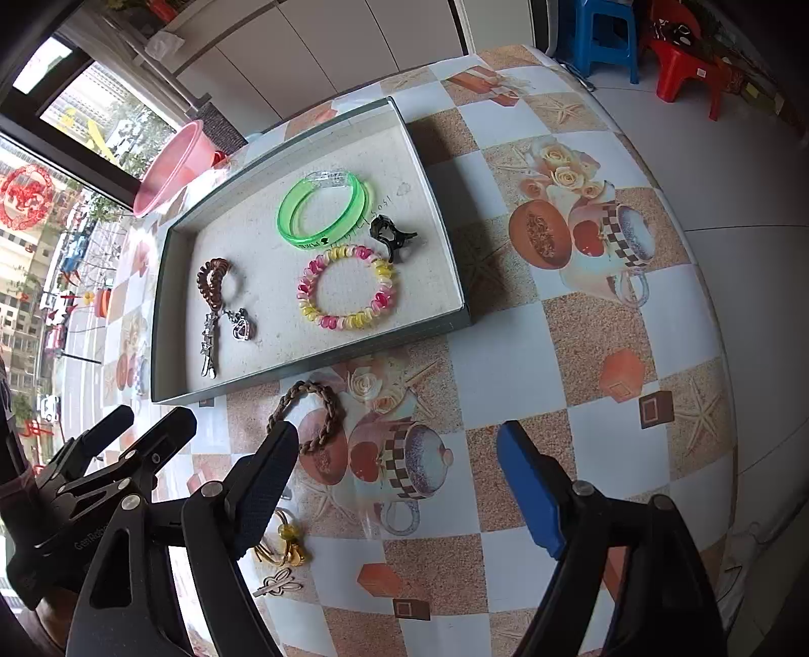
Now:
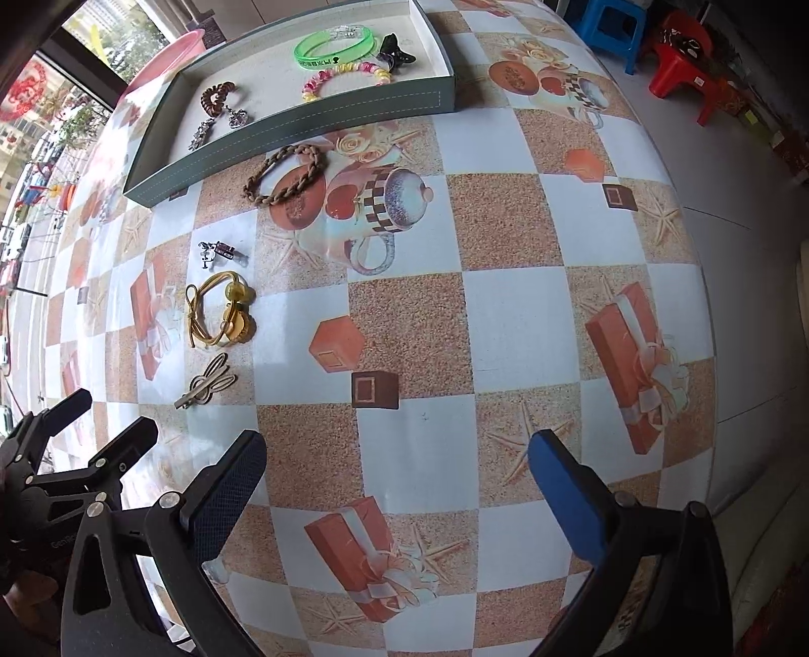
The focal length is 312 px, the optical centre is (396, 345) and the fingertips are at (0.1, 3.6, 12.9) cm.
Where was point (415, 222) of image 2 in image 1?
[437, 489]
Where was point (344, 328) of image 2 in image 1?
[383, 571]
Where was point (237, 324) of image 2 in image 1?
[295, 555]
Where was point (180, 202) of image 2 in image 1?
[211, 413]
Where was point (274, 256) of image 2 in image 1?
[313, 505]
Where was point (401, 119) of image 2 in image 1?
[412, 344]
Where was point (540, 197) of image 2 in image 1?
[565, 442]
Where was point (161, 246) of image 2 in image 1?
[205, 456]
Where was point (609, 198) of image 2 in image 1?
[643, 416]
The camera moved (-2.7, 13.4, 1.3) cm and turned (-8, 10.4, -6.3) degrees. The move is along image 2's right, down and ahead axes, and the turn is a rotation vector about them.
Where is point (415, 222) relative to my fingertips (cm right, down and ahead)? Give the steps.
In image 1: (437, 489)
Lens distortion: too large to triangulate
Depth by eye ≈ 17.2 cm
Right of the camera ≈ 1.1 cm
Down from the camera ≈ -7.2 cm
Offset = (right, down, depth) - fingertips = (1.1, -7.2, 17.2) - (0.1, 3.6, 12.9) = (1.0, -10.8, 4.3) cm
Between the fingers? no
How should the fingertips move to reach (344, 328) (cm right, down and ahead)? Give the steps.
In image 1: (383, 571)
Lens distortion: too large to triangulate
Depth by eye ≈ 17.2 cm
Right of the camera = (x - centre x) × depth / focal length = (344 - 396) × 17.2 / 312 = -2.9 cm
Down from the camera = (y - centre y) × depth / focal length = (328 - 345) × 17.2 / 312 = -0.9 cm
Offset = (right, down, depth) - fingertips = (-2.9, -0.9, 17.2) - (0.1, 3.6, 12.9) = (-3.0, -4.5, 4.3) cm
Between the fingers? no
